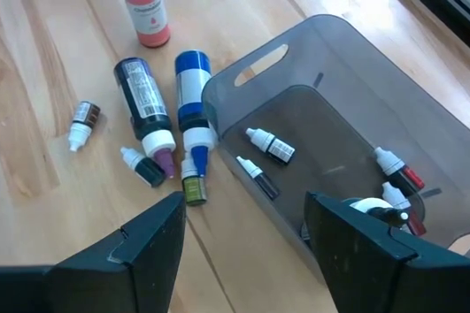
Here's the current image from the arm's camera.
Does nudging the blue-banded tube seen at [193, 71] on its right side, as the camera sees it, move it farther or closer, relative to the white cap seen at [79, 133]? Closer.
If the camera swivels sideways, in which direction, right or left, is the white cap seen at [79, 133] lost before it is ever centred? Right.
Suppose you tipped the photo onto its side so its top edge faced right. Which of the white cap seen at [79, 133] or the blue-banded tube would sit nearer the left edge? The white cap.
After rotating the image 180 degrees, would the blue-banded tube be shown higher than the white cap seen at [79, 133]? No.
